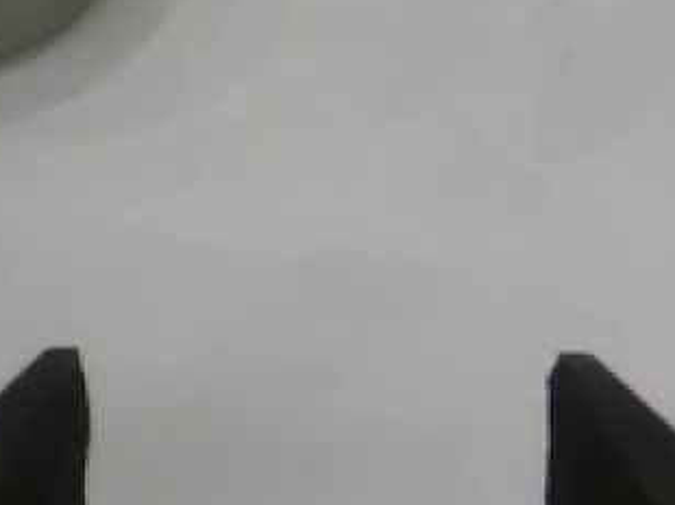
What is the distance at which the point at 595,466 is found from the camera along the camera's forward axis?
0.106m

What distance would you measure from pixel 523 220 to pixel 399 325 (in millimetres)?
66

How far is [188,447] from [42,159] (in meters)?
0.137

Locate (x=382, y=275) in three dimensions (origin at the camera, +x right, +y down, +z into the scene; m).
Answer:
(0.016, 0.008, 0.403)

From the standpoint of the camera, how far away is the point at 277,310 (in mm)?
394

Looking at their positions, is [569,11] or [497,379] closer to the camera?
[497,379]

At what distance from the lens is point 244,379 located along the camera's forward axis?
0.379 metres

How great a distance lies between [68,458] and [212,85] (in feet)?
1.162

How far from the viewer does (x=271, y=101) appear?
0.451 metres

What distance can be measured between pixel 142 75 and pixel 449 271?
0.156 meters

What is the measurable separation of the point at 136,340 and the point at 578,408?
0.956 ft

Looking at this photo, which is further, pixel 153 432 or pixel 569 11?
pixel 569 11

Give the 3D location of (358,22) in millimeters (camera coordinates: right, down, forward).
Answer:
(9, -100, 479)

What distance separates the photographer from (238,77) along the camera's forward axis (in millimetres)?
459

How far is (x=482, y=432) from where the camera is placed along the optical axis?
36.9 cm

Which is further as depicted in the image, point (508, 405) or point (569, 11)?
point (569, 11)

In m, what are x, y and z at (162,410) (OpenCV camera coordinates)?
(-0.057, 0.051, 0.371)

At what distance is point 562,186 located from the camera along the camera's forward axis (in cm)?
42.7

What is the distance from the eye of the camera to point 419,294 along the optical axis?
0.398 metres

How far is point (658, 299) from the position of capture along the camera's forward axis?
398mm

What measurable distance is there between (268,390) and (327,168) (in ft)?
0.319
